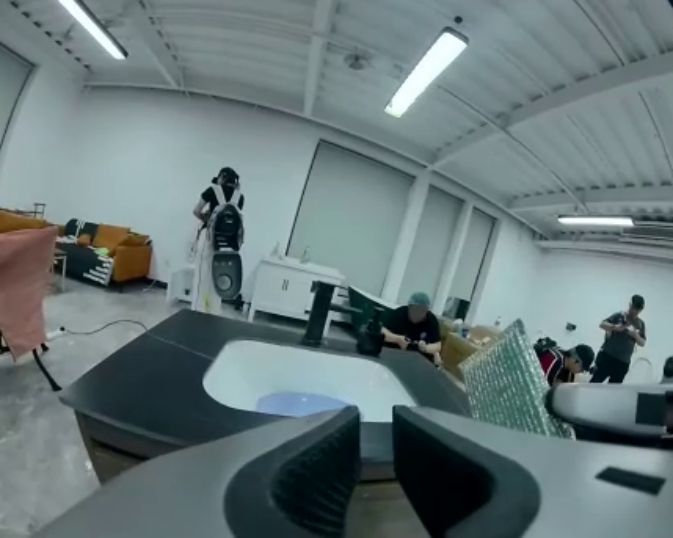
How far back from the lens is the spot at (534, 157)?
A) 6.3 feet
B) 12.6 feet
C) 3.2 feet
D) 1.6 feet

A

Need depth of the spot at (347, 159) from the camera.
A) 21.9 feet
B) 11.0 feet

B

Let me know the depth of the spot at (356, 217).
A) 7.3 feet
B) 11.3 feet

B

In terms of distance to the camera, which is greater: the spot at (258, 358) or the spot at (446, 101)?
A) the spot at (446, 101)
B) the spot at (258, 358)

A

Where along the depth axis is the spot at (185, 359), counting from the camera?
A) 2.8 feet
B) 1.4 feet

B

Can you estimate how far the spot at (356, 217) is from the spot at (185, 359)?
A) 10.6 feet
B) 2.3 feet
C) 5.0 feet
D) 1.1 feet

A

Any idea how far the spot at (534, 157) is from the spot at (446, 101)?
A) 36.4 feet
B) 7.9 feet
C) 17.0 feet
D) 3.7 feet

D

